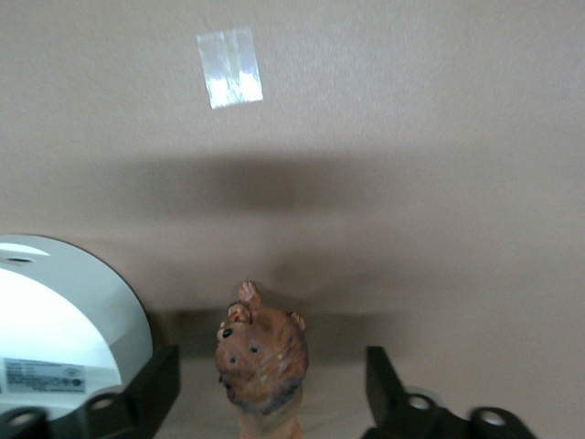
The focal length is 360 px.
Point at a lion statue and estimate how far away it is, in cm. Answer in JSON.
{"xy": [261, 361], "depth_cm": 11.4}
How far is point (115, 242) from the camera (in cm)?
17.2
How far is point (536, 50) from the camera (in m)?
0.158
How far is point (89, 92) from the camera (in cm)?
15.4
